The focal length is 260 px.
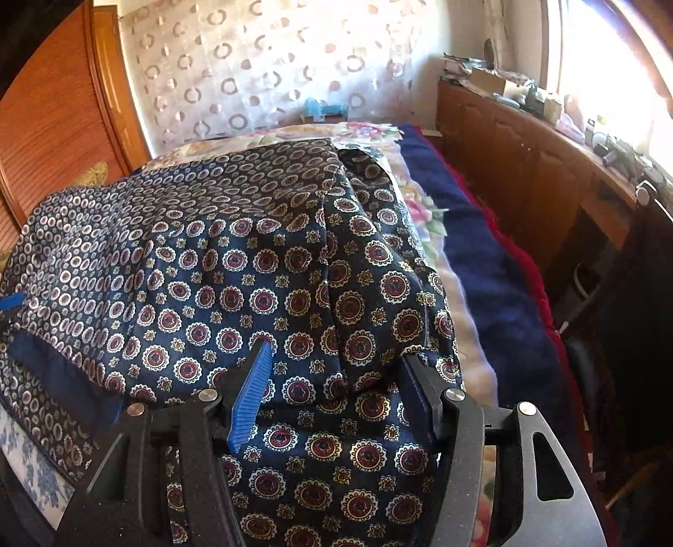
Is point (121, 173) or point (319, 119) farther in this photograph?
point (319, 119)

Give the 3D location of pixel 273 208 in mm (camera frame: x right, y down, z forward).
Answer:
(-38, -47, 167)

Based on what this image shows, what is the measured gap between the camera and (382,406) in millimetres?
104

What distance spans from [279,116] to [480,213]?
1674mm

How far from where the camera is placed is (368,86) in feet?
4.869

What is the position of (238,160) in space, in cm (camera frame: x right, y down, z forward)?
(-9.9, -12.6, 24.5)

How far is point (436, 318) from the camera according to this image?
0.120 metres

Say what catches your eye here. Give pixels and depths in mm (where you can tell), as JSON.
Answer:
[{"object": "dark blue blanket", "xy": [491, 269], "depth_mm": 480}, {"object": "wooden cabinet", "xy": [547, 168]}, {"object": "floral bedsheet", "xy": [420, 201], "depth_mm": 664}]

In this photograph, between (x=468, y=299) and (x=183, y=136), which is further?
(x=183, y=136)

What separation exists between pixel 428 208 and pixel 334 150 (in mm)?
492

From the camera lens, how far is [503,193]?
1.063 m

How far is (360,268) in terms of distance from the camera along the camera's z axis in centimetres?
12.6

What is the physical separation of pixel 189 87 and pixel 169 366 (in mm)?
2187

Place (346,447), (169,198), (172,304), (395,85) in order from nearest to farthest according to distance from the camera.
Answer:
1. (346,447)
2. (172,304)
3. (169,198)
4. (395,85)

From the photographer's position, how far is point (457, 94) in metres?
1.235

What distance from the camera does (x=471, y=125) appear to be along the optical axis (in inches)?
47.24

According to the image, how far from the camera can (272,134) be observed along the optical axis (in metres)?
1.126

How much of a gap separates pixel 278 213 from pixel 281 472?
14.5 cm
